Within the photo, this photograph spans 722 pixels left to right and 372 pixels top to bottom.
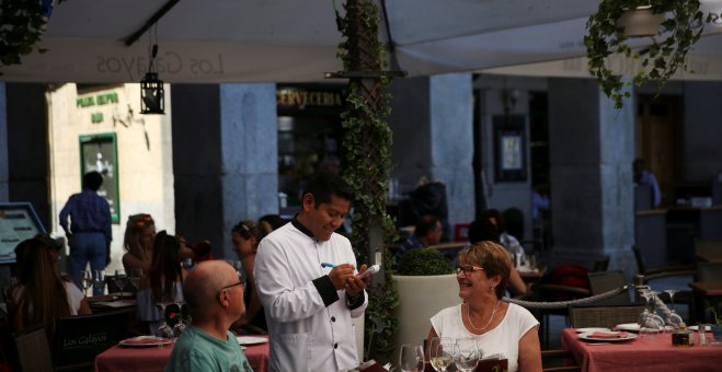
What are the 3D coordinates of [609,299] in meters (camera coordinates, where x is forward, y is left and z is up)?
(8.68, -1.90, -0.87)

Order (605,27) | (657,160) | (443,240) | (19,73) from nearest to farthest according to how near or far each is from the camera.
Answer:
(605,27) < (19,73) < (443,240) < (657,160)

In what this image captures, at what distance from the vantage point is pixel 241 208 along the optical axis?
1304 centimetres

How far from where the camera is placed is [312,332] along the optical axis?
4.91 m

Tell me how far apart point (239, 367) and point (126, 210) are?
16475 mm

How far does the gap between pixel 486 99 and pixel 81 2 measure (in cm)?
1908

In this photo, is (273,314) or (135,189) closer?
(273,314)

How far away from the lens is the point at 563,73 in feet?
33.8

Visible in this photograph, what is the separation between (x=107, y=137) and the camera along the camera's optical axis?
67.3 feet

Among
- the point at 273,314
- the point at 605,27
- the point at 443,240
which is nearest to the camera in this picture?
the point at 273,314

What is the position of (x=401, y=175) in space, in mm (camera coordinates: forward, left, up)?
(16297, -583, 150)

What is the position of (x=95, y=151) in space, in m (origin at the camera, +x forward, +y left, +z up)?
(21.03, 4.92, 0.64)

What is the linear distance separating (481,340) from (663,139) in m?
22.1

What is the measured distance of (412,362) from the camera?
437 cm

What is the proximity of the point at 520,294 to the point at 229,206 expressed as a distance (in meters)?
4.75

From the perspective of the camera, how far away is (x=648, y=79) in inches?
275

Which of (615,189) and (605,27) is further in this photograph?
(615,189)

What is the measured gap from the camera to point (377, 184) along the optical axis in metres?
6.64

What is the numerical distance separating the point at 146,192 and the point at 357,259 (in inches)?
513

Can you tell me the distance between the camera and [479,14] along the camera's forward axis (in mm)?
8234

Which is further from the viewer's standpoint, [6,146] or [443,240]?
[443,240]

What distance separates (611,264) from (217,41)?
29.3 feet

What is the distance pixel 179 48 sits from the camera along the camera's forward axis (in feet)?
28.4
